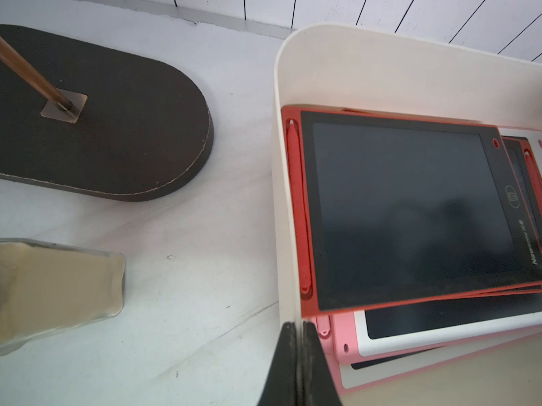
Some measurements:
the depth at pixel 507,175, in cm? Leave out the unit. 18.3
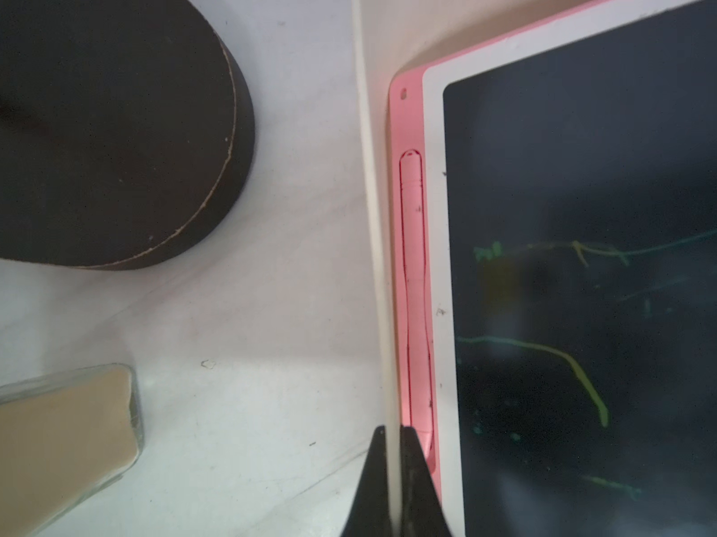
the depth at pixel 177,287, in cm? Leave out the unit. 14.4
